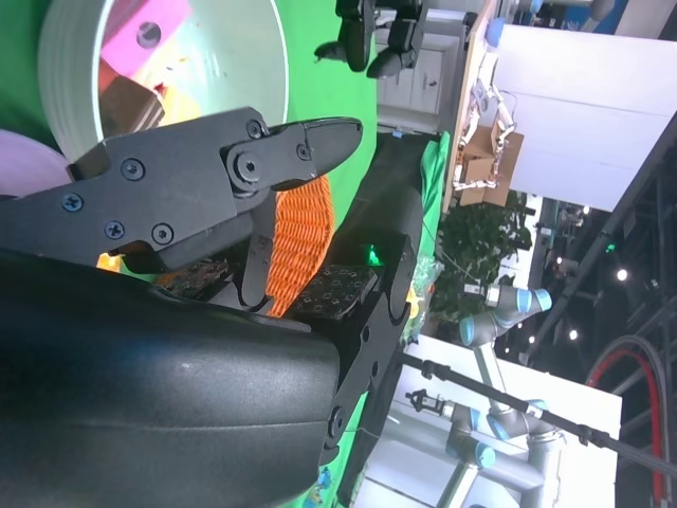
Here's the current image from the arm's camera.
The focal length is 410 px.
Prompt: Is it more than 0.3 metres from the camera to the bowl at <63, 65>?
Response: nope

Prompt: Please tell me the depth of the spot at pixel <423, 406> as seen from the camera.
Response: I'd estimate 1.53 metres.

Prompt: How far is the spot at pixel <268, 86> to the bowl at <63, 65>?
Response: About 0.19 metres, straight-line.

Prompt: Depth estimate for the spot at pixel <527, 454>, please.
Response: 1.64 metres.

